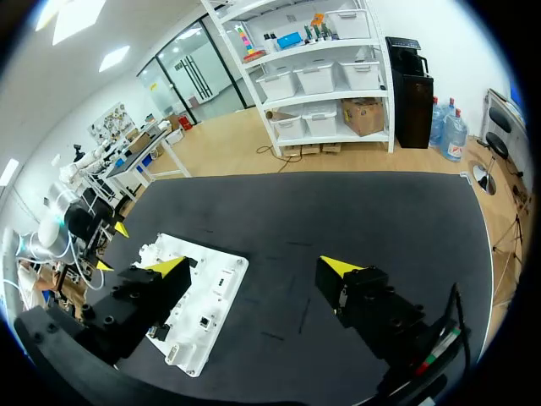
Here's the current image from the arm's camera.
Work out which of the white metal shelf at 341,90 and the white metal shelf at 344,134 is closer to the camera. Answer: the white metal shelf at 341,90
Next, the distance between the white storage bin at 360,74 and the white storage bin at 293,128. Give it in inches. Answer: 30 in
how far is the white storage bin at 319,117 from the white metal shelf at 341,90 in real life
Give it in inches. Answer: 12 in
